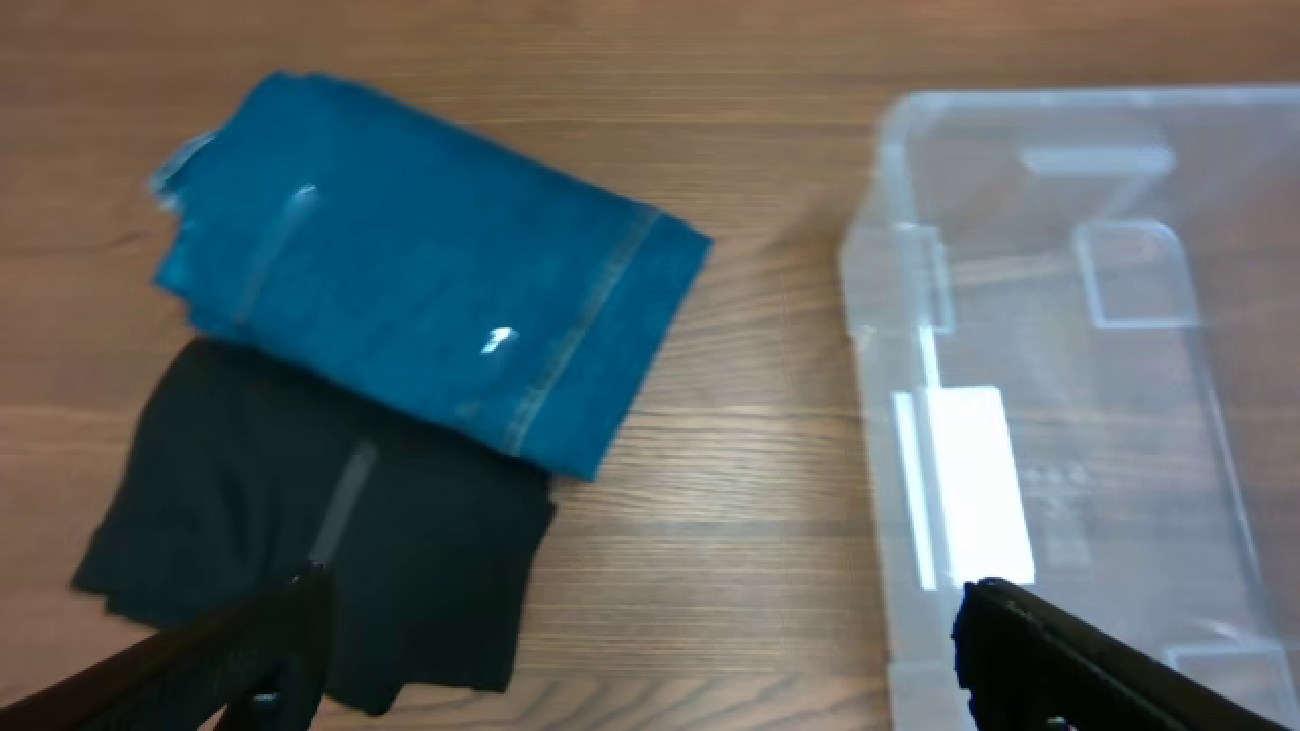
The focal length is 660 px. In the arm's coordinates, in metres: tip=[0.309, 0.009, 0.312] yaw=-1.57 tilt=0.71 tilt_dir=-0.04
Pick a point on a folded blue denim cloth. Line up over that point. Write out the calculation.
Folded blue denim cloth: pixel (425, 285)
Going straight down, the gripper lands at: (627, 553)
Offset right in the picture ~ -0.122 m
Offset up in the picture ~ 0.151 m
Picture right, in the arm's axes = (cos(yaw), sin(yaw)) = (cos(-1.57), sin(-1.57)) = (0.001, -1.000)
Picture up, in the arm's axes = (-sin(yaw), cos(yaw)) = (1.000, 0.001)
Move = offset right * picture right + offset up * picture up = -0.122 * (0.001, -1.000) + 0.151 * (1.000, 0.001) = (0.151, 0.122) m
Target = tip + move = (0.309, 0.009) + (0.151, 0.122) = (0.460, 0.131) m
Length of the move = sqrt(0.151**2 + 0.122**2) = 0.194 m
Lined up already (within 0.02 m)? 0.194 >= 0.02, so no
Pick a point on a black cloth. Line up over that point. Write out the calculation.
Black cloth: pixel (305, 530)
Going straight down, the gripper lands at: (627, 553)
Offset right in the picture ~ -0.180 m
Offset up in the picture ~ 0.010 m
Picture right, in the arm's axes = (cos(yaw), sin(yaw)) = (cos(-1.57), sin(-1.57)) = (0.001, -1.000)
Picture up, in the arm's axes = (-sin(yaw), cos(yaw)) = (1.000, 0.001)
Move = offset right * picture right + offset up * picture up = -0.180 * (0.001, -1.000) + 0.010 * (1.000, 0.001) = (0.010, 0.180) m
Target = tip + move = (0.309, 0.009) + (0.010, 0.180) = (0.319, 0.189) m
Length of the move = sqrt(0.010**2 + 0.180**2) = 0.180 m
Lined up already (within 0.02 m)? 0.180 >= 0.02, so no
